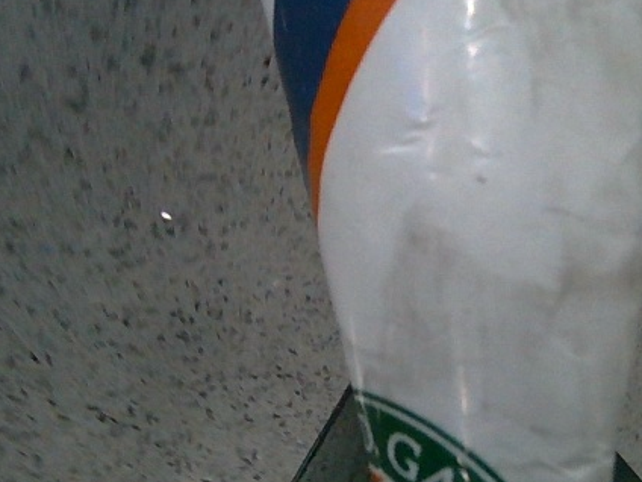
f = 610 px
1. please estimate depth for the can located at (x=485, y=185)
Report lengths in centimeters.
5.9 centimeters
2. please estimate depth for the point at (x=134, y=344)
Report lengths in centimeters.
16.0 centimeters
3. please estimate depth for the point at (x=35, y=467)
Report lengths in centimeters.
15.2 centimeters
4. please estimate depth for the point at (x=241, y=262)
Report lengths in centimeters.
17.0 centimeters
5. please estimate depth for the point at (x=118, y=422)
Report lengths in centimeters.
15.8 centimeters
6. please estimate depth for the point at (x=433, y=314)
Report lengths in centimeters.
6.2 centimeters
